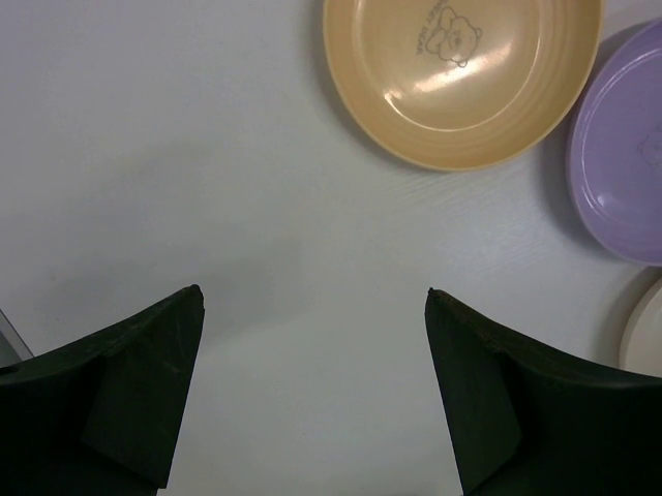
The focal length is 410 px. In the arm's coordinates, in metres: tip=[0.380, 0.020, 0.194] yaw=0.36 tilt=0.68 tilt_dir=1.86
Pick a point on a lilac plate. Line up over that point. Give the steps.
Lilac plate: at (614, 150)
Going straight down, the gripper lands at: (311, 228)
Gap right in the picture ≈ 0.247 m
Gap up in the picture ≈ 0.062 m
Picture right, in the arm's axes = (cos(yaw), sin(yaw)) = (cos(0.36), sin(0.36)) = (0.936, 0.352)
Picture up, in the arm's axes = (-sin(yaw), cos(yaw)) = (-0.352, 0.936)
Move = gap right · picture right + gap up · picture up = 0.247 · (0.936, 0.352) + 0.062 · (-0.352, 0.936) = (0.209, 0.145) m
Goal = tip + move = (0.380, 0.020) + (0.209, 0.145) = (0.589, 0.165) m
Distance to move = √(0.209² + 0.145²) = 0.254 m
Lined up to begin with (within 0.02 m)? 0.254 ≥ 0.02, so no
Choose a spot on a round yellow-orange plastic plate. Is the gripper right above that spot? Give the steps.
Round yellow-orange plastic plate: at (456, 83)
Going straight down, the gripper lands at: (311, 228)
Gap right in the picture ≈ 0.110 m
Gap up in the picture ≈ 0.111 m
Picture right, in the arm's axes = (cos(yaw), sin(yaw)) = (cos(0.36), sin(0.36)) = (0.936, 0.352)
Picture up, in the arm's axes = (-sin(yaw), cos(yaw)) = (-0.352, 0.936)
Move = gap right · picture right + gap up · picture up = 0.110 · (0.936, 0.352) + 0.111 · (-0.352, 0.936) = (0.064, 0.143) m
Goal = tip + move = (0.380, 0.020) + (0.064, 0.143) = (0.444, 0.163) m
Distance to move = √(0.064² + 0.143²) = 0.157 m
Lined up (within 0.02 m)? 0.157 ≥ 0.02, so no
